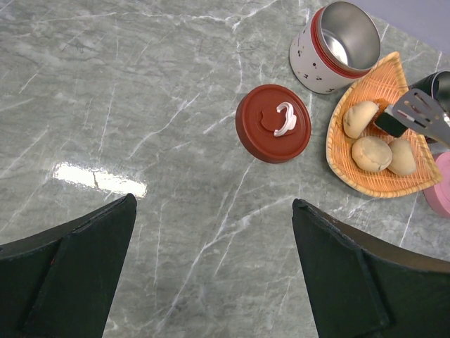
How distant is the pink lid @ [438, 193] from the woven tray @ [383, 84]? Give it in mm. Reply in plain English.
About 215 mm apart.

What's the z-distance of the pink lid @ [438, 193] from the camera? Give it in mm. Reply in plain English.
I'd say 476 mm.

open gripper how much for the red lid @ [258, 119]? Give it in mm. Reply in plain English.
112 mm, roughly.

